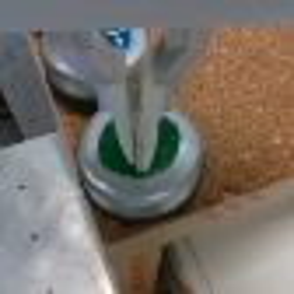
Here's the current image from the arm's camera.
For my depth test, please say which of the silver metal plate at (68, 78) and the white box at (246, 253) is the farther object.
the white box
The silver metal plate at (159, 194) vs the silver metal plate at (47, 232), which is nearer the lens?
the silver metal plate at (159, 194)
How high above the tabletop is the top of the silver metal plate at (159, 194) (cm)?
3.5 cm
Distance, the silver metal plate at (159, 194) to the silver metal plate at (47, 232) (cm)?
52.8 cm
